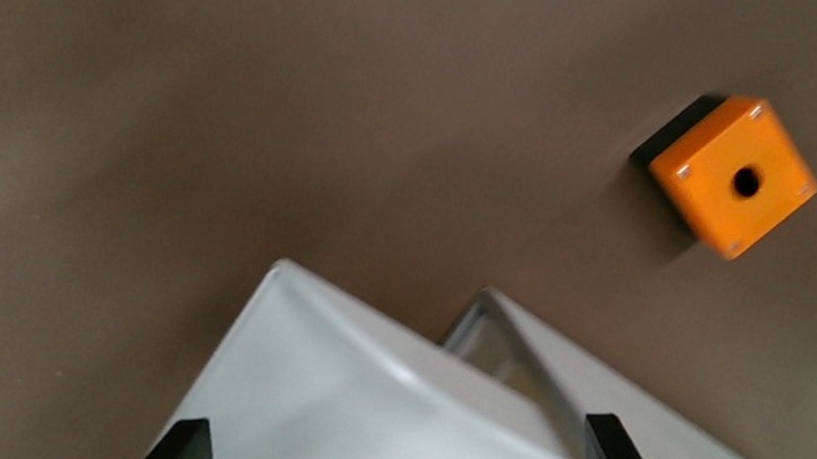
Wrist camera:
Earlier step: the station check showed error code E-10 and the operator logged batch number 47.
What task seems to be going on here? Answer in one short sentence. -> The robot seems to be working near some objects on a brown surface, but the exact task isn't clear.
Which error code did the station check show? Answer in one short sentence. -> The station check showed error code E-10.
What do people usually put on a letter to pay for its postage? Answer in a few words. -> A postage stamp.
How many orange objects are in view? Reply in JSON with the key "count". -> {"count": 1}
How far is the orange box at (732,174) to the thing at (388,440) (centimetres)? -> Around 27 cm.
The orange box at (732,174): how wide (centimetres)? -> Around 8 cm.
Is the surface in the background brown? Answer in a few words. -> Yes, it's brown.
